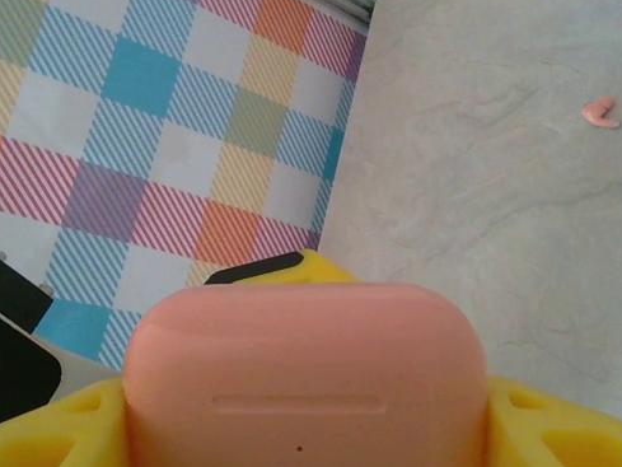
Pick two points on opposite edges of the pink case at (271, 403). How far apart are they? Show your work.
Real size ≈ 5.6 cm
Edges: (129, 403), (485, 403)
Apparent size = 485 − 129 = 356 px
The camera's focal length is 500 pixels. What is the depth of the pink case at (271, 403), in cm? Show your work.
Depth = focal length × real size / apparent size = 500 × 5.6 / 356 = 7.9 cm
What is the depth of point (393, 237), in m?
0.591
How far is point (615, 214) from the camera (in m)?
0.376
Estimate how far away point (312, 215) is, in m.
0.796
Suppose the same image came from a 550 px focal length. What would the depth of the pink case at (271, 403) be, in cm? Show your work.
Depth = focal length × real size / apparent size = 550 × 5.6 / 356 = 8.7 cm
